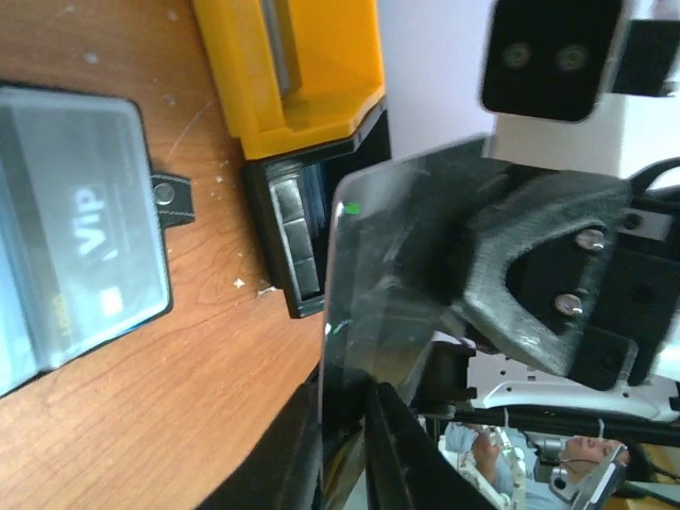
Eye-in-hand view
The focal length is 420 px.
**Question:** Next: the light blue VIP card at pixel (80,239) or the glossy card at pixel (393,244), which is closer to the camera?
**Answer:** The glossy card is nearer.

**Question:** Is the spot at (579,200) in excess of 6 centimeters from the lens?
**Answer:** Yep

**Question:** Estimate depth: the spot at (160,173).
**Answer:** About 19.5 centimeters.

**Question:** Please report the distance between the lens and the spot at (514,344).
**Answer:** The depth is 11.4 centimeters.

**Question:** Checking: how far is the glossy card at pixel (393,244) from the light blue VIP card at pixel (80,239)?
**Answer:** Close to 13.1 centimeters.

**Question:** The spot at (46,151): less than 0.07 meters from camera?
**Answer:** Nope

